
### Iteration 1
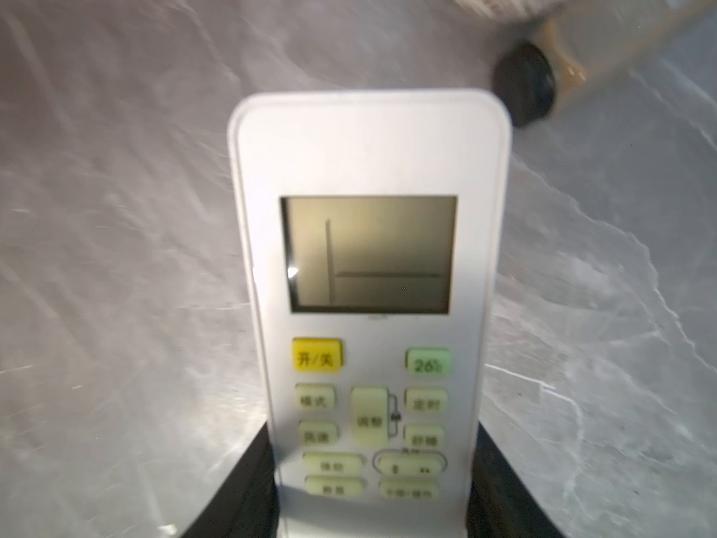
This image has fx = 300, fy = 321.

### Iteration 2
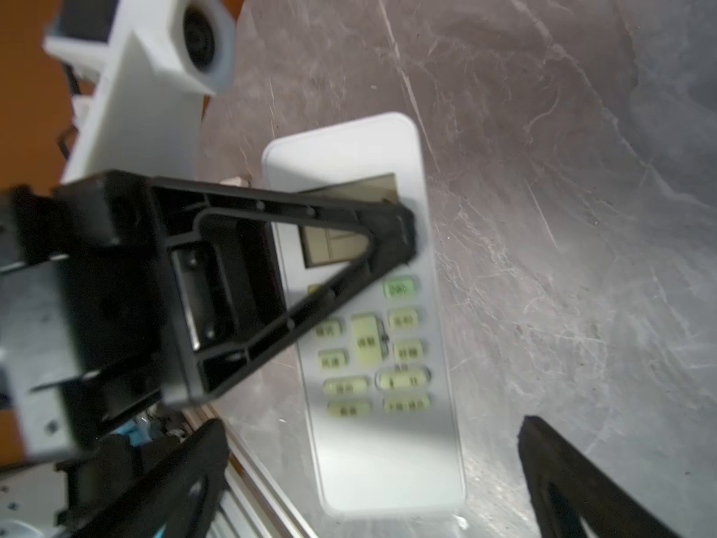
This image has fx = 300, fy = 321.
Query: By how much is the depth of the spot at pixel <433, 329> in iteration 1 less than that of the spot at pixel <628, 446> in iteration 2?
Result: 5.3 in
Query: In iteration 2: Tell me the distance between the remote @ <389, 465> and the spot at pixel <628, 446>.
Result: ~8.0 in
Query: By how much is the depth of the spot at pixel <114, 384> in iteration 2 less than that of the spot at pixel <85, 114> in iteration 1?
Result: 6.6 in
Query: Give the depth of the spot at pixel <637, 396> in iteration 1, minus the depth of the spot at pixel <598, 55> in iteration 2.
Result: -1.8 in
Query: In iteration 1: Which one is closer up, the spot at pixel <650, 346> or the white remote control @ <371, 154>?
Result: The white remote control @ <371, 154>
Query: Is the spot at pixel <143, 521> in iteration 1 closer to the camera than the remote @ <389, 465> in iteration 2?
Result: No
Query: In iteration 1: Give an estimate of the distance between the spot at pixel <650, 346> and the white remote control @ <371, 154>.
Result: ~9.3 in
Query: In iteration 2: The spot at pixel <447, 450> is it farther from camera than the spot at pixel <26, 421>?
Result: Yes
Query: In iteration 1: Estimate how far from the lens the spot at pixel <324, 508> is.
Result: ~3.2 in
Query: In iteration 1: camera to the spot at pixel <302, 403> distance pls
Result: ~2.9 in
